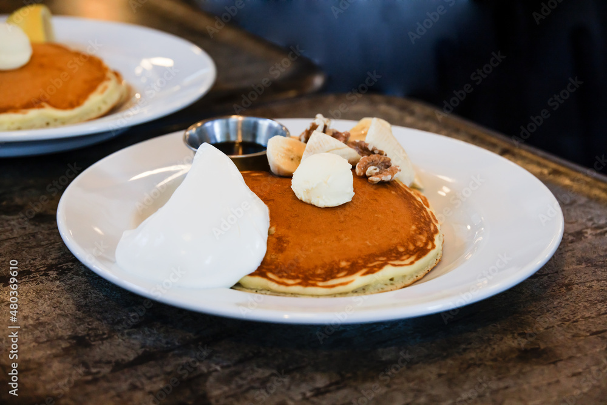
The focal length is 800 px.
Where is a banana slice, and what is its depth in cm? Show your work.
Location: (391, 149)
Endpoints: (371, 120), (413, 181)
Apparent size = sqrt((413 - 371)**2 + (181 - 120)**2) = 74 px
Physical size ~ 4.4 cm
Depth = focal length * physical size / apparent size = 800 * 4.4 / 74 = 47.6 cm
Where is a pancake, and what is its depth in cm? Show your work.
Location: (343, 240)
Endpoints: (268, 244), (441, 237)
Apparent size = sqrt((441 - 268)**2 + (244 - 237)**2) = 173 px
Physical size ~ 8.9 cm
Depth = focal length * physical size / apparent size = 800 * 8.9 / 173 = 41.2 cm
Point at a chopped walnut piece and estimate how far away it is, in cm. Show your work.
Location: (377, 168)
Endpoints: (356, 166), (400, 170)
Apparent size = sqrt((400 - 356)**2 + (170 - 166)**2) = 44 px
Physical size ~ 2.5 cm
Depth = focal length * physical size / apparent size = 800 * 2.5 / 44 = 45.5 cm
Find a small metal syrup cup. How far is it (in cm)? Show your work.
Location: (237, 136)
Endpoints: (186, 131), (288, 136)
Apparent size = sqrt((288 - 186)**2 + (136 - 131)**2) = 102 px
Physical size ~ 6.6 cm
Depth = focal length * physical size / apparent size = 800 * 6.6 / 102 = 51.8 cm
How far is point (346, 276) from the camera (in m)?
0.39
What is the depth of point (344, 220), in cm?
41.5
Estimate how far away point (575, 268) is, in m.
0.43
